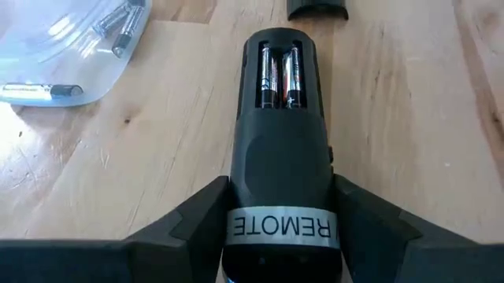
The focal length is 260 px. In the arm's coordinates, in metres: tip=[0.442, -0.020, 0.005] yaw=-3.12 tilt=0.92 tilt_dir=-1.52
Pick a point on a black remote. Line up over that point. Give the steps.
Black remote: pixel (280, 141)
Going straight down, the gripper lands at: (277, 187)
Offset right in the picture ≈ 0.001 m
Offset up in the picture ≈ 0.011 m
Picture right, in the arm's axes = (cos(yaw), sin(yaw)) = (cos(-3.12), sin(-3.12)) = (-1.000, -0.022)
Picture up, in the arm's axes = (-sin(yaw), cos(yaw)) = (0.022, -1.000)
Move = offset right * picture right + offset up * picture up = 0.001 * (-1.000, -0.022) + 0.011 * (0.022, -1.000) = (-0.001, -0.011) m
New position = tip + move = (0.442, -0.020) + (-0.001, -0.011) = (0.441, -0.031) m
Length of the move = sqrt((-0.001)^2 + (-0.011)^2) = 0.011 m
Lined up before moving (within 0.02 m)? 0.011 < 0.02, so yes
